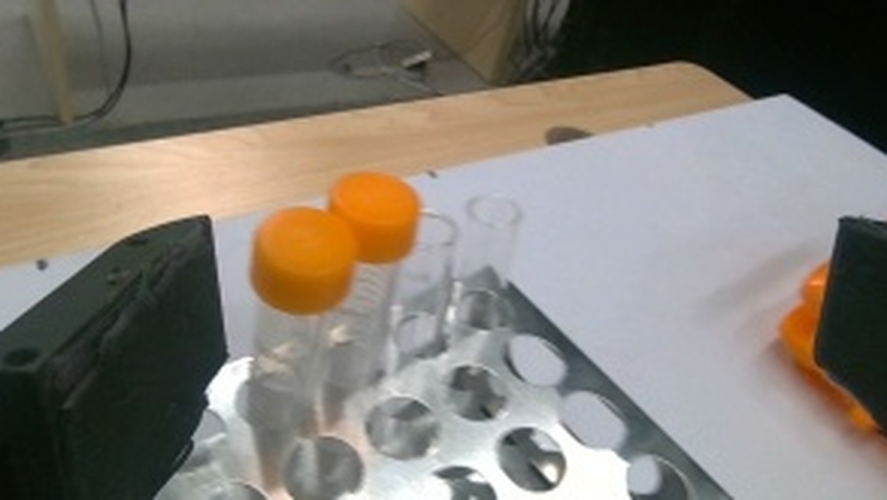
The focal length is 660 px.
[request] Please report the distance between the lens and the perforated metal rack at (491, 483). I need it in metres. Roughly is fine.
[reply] 0.16 metres.
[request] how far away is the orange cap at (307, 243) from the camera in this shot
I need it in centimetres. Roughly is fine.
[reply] 13 centimetres.
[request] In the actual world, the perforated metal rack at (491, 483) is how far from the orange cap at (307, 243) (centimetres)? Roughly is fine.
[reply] 8 centimetres.
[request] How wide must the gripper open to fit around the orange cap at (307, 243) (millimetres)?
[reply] 20 millimetres.
